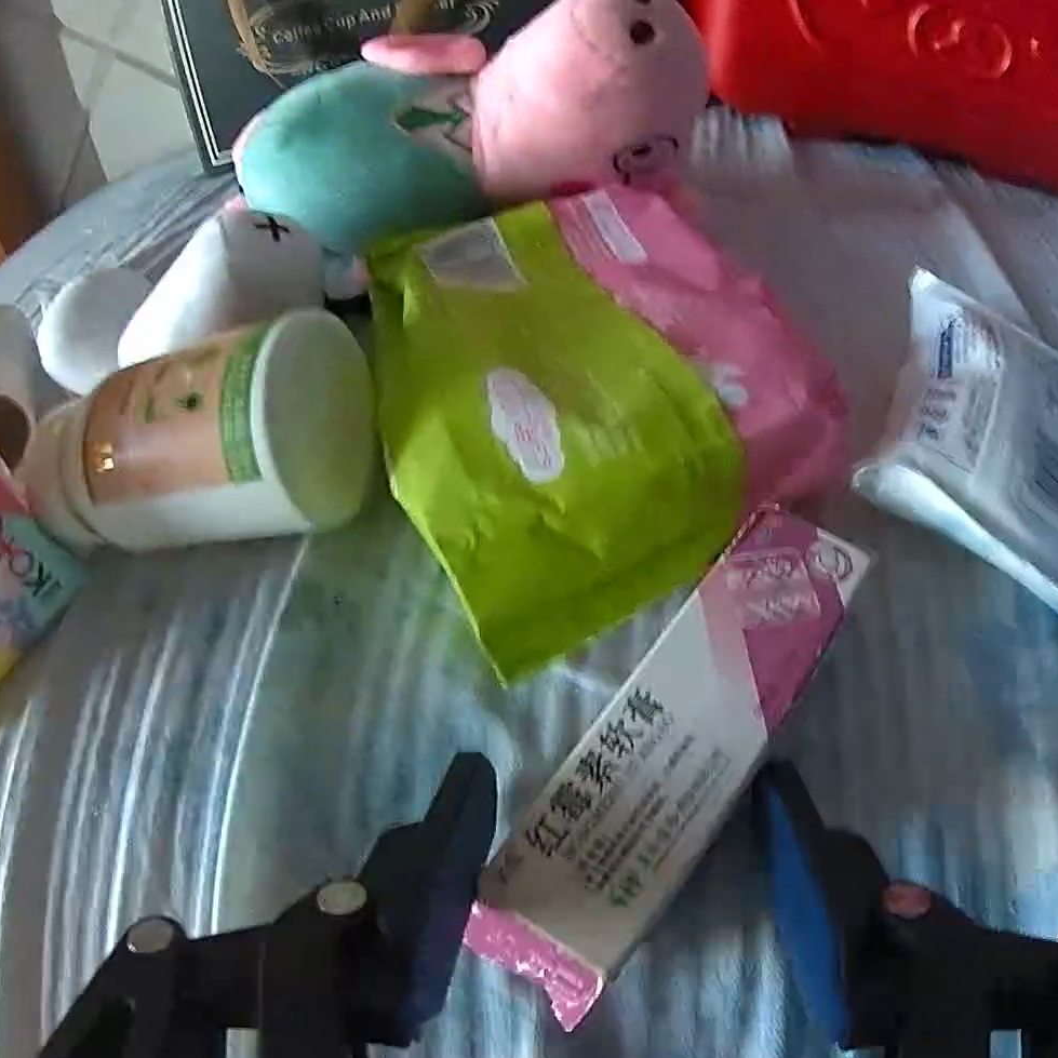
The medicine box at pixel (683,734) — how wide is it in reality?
2.8 centimeters

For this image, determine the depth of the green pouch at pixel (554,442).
12.7 centimeters

